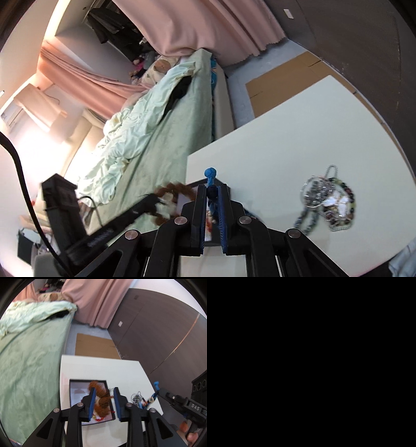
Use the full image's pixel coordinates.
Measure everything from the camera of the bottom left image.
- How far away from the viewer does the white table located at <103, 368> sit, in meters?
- About 0.336 m from the camera.
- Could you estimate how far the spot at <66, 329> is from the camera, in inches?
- It's about 17.9 in away.
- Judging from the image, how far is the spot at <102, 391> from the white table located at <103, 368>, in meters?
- ~0.216 m
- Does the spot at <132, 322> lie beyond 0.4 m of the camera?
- yes
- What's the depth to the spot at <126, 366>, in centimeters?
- It's roughly 40.2 cm from the lens.
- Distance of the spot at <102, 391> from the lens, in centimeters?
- Somewhere near 12.4 cm.
